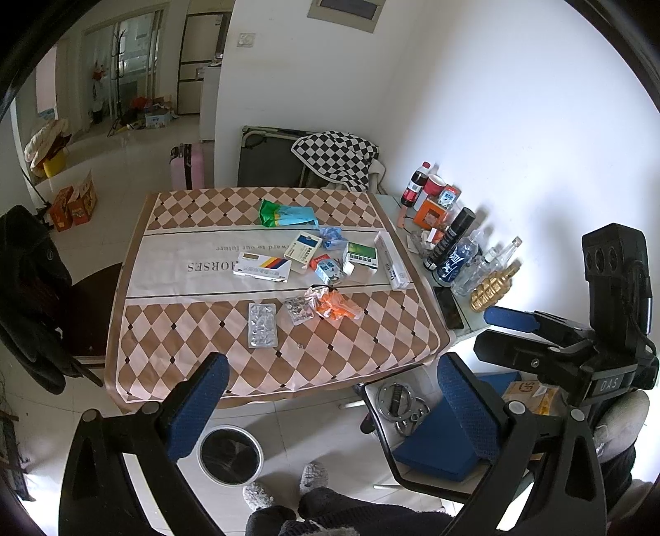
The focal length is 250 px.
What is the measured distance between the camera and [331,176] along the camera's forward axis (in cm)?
131.7

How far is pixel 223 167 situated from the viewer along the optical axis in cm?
136.9

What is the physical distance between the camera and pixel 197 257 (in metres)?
0.58

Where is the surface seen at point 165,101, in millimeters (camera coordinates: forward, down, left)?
(2323, -2541, 2385)

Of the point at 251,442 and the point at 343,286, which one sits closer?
the point at 343,286

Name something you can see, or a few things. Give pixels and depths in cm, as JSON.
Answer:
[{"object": "crumpled orange wrapper", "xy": [336, 307], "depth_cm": 59.3}, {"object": "round bin", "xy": [230, 454], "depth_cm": 78.8}, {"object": "smaller foil pack", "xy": [300, 310], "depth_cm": 57.7}]

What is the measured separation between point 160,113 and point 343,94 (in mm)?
2934

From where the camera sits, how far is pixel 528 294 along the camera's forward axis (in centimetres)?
61.0

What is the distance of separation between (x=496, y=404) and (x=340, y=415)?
1.20 meters

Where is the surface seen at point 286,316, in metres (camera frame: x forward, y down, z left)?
(0.559, 0.085, 0.102)

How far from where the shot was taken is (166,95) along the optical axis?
7.415ft

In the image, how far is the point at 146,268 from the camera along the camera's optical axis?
510mm

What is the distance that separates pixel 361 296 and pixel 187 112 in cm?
390.3

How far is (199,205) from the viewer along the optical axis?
0.69 meters

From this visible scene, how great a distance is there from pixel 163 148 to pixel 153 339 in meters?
2.67

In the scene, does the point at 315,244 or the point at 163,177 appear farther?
the point at 163,177

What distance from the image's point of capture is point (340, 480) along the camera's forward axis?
889mm

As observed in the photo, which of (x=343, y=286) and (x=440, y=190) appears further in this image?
(x=440, y=190)
